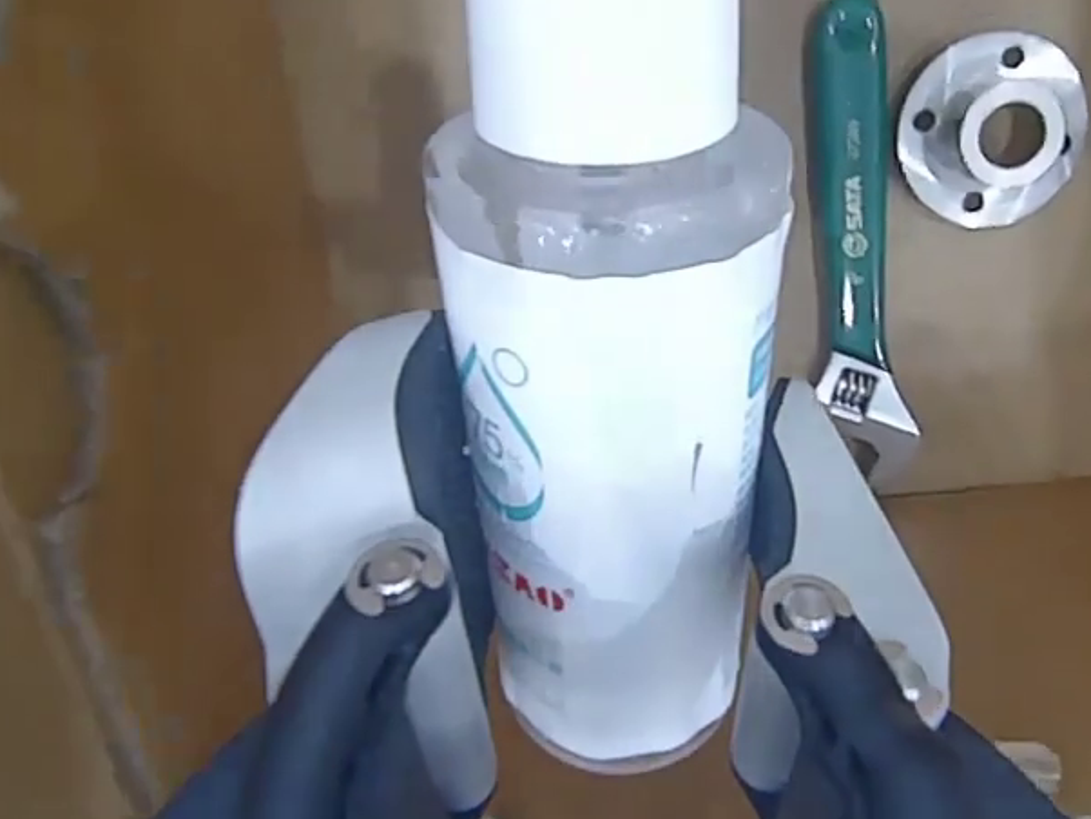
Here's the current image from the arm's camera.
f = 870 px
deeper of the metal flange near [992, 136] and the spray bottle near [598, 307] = metal flange
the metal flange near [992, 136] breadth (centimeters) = 5.7
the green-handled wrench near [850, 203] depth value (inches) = 10.5
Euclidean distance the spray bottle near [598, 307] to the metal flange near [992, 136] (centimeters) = 21.9
